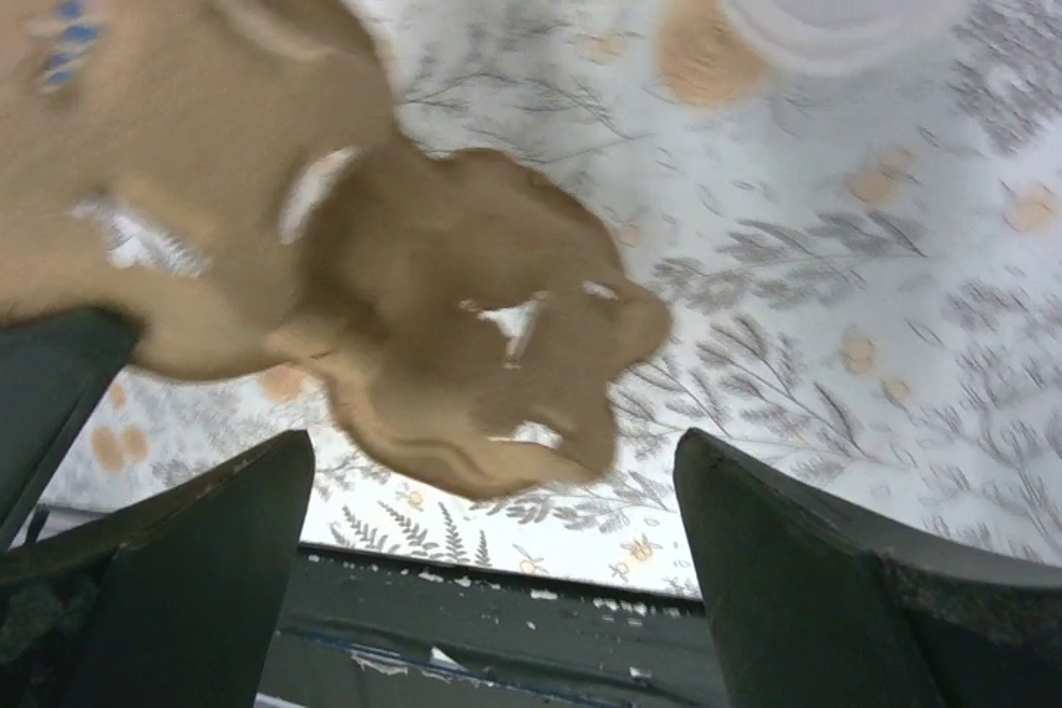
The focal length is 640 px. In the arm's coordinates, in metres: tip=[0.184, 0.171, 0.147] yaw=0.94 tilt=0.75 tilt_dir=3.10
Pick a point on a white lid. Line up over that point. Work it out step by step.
White lid: pixel (825, 37)
Spot straight below the gripper: (545, 399)
Error right in the image ~ 0.056 m
Error up in the image ~ 0.106 m
Image right, in the arm's axes = (cos(yaw), sin(yaw)) = (cos(0.94), sin(0.94)) = (0.590, 0.808)
Image up, in the arm's axes = (-sin(yaw), cos(yaw)) = (-0.808, 0.590)
Move = error right * image right + error up * image up = 0.056 * (0.590, 0.808) + 0.106 * (-0.808, 0.590) = (-0.053, 0.108) m
Target = tip + move = (0.184, 0.171) + (-0.053, 0.108) = (0.131, 0.279) m
Distance to move = sqrt((-0.053)**2 + 0.108**2) = 0.120 m
Lined up already (within 0.02 m)? 0.120 >= 0.02, so no
